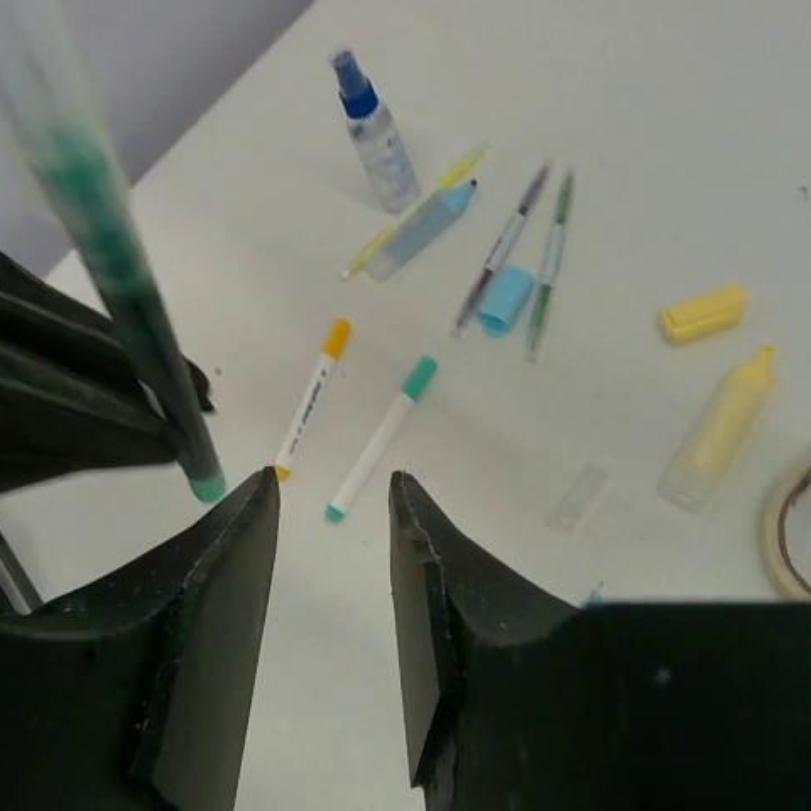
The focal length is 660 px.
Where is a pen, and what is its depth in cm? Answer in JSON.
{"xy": [516, 223], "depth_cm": 45.9}
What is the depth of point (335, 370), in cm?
46.8
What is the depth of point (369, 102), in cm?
42.7
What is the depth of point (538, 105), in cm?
50.4
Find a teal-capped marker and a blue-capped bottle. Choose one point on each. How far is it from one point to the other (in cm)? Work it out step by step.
Teal-capped marker: pixel (414, 387), depth ≈ 43.3 cm
Blue-capped bottle: pixel (372, 130), depth ≈ 44.2 cm
Offset across the image ≈ 17.5 cm
Depth offset = 44.2 - 43.3 = 0.9 cm
Straight-line distance = √(offset across the image² + depth offset²) = √(17.5² + 0.9²) = 17.5 cm
